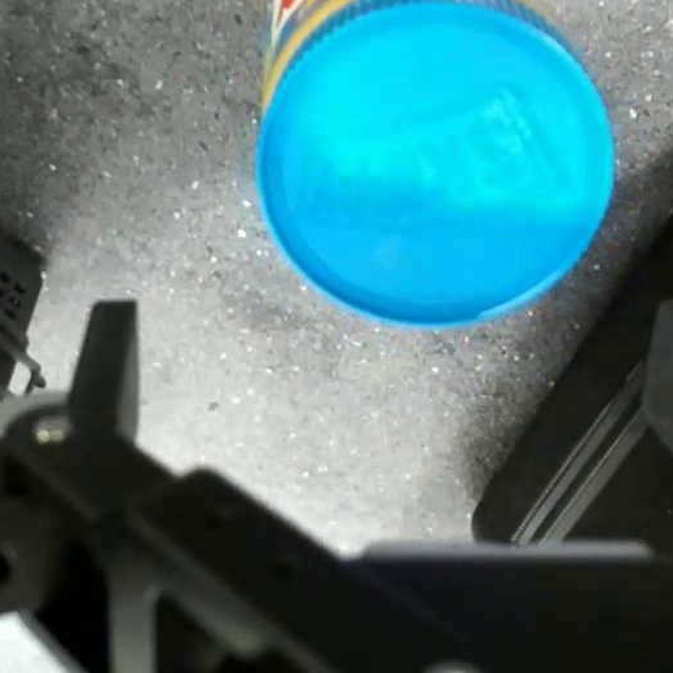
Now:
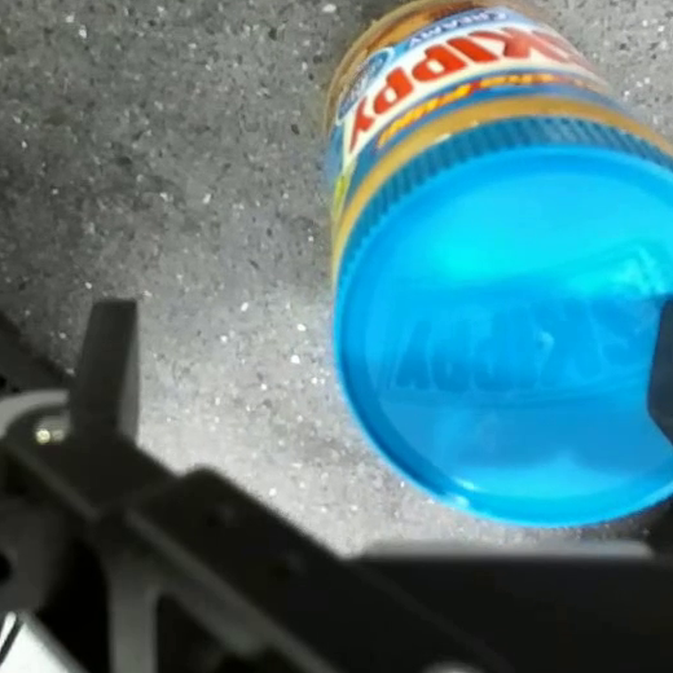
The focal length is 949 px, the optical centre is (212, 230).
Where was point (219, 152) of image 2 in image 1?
[169, 40]
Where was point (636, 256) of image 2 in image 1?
[499, 95]
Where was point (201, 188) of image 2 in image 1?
[154, 75]
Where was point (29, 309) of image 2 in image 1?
out of view
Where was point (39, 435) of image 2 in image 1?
on the gripper
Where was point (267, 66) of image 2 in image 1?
out of view
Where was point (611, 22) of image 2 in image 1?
out of view
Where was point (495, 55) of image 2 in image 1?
out of view
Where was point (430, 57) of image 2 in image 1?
out of view
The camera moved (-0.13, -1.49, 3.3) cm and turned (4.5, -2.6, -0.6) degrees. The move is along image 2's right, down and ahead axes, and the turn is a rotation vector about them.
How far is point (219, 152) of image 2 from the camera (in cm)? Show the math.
Same point in image 1: (169, 40)
Lens distortion: small
Without the rotation = (169, 40) rotated by (-4.5, 2.6, 0.6) degrees = (214, 116)
Parallax in y = 116 - 152 = -36 px
Pixels from centre = 116 - 230 = -114 px
Depth = (focal length * move down - pixels from centre * move ahead) / parallax = (949 * (-1.49) - (-114) * 3.3) / (-36) = (-1414.01 - (-376.2)) / (-36) = -1037.81 / (-36) = 28.8 cm
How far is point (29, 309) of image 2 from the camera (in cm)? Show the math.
Same point in image 1: out of view, so can't triangulate
Depth by eye: about 32.0 cm
